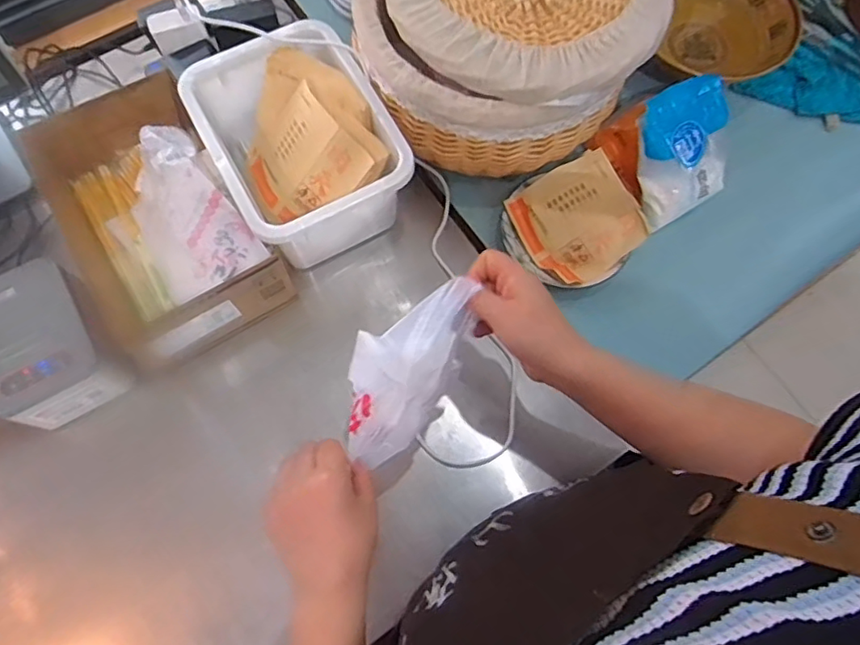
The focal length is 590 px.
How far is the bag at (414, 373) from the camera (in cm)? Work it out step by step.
Edges: (457, 277), (368, 468)
Real span ≈ 17.4 cm
Span in the image = √((457 − 368)² + (468 − 277)²) = 211 px
Depth = focal length × real span ÷ span in the image = 590 × 17.4 ÷ 211 = 48.7 cm
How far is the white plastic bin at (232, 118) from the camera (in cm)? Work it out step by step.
Edges: (249, 40), (359, 244)
Real span ≈ 26.2 cm
Span in the image = √((359 − 249)² + (244 − 40)²) = 232 px
Depth = focal length × real span ÷ span in the image = 590 × 26.2 ÷ 232 = 66.6 cm
